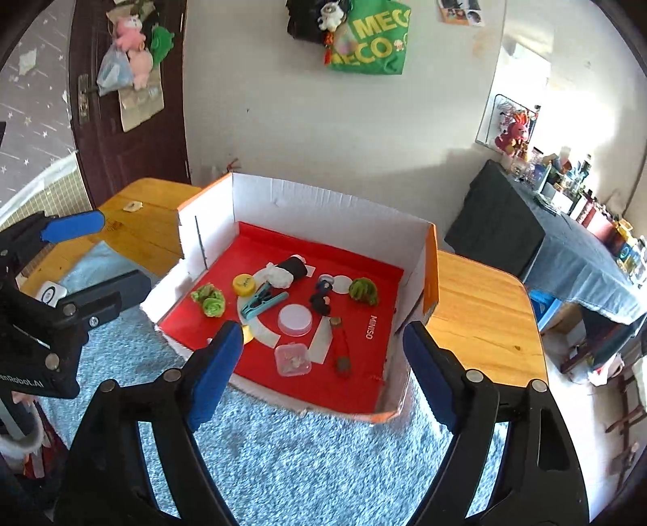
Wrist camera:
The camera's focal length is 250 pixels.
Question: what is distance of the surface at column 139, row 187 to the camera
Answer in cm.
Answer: ~49.3 centimeters.

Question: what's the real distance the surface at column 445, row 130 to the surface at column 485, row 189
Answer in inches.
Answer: ~13.2 inches.

